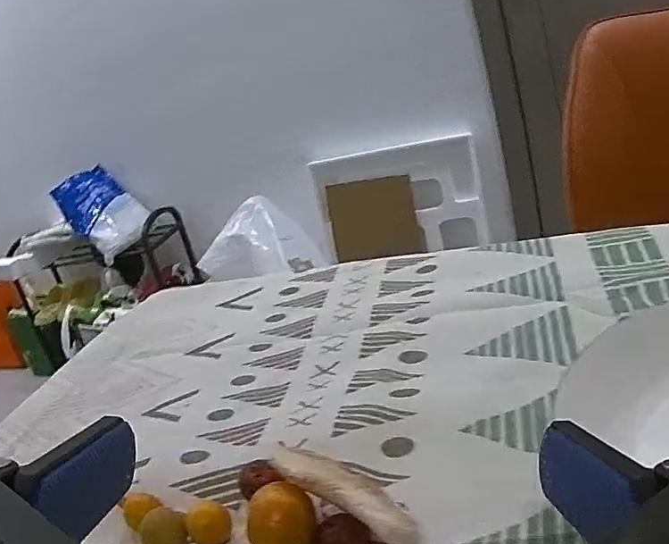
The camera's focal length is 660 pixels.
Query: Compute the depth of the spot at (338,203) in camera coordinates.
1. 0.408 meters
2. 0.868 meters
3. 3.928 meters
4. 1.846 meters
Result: 4. 1.846 meters
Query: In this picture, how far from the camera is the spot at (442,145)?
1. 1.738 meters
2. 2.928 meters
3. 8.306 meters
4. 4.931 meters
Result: 1. 1.738 meters
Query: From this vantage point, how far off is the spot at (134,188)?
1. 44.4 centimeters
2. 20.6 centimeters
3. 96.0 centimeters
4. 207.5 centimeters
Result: 4. 207.5 centimeters
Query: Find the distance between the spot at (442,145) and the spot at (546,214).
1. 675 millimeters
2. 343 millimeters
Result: 2. 343 millimeters
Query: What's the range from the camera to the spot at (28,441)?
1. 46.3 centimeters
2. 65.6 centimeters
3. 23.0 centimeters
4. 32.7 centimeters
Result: 1. 46.3 centimeters
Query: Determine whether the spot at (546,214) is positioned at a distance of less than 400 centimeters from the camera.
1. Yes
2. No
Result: 1. Yes
